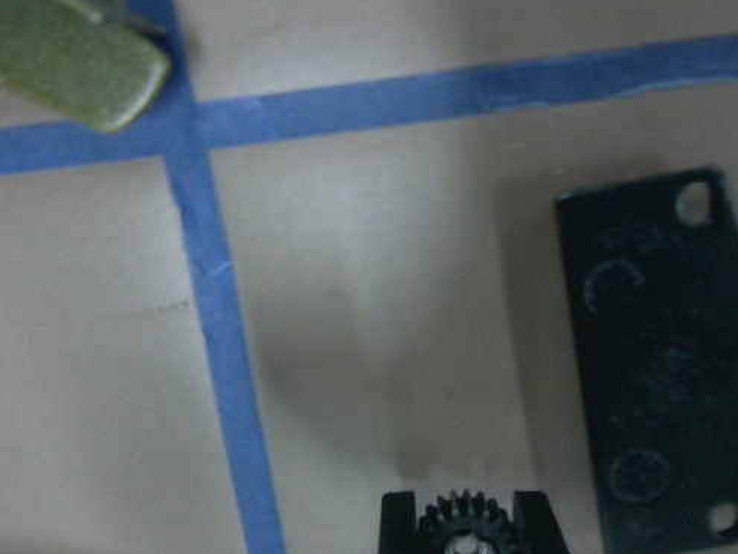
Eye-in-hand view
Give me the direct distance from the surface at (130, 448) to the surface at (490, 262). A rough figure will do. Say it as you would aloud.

ninety-eight millimetres

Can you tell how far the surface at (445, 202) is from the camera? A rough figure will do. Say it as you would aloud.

one hundred fifty-two millimetres

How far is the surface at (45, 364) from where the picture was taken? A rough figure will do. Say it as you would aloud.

one hundred sixty-nine millimetres

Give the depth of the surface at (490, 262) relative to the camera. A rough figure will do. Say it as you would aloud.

one hundred fifty-four millimetres

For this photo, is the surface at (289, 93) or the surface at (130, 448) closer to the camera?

the surface at (289, 93)

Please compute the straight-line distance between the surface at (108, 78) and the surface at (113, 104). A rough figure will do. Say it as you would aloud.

five millimetres

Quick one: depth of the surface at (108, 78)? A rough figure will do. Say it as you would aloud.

one hundred thirty millimetres

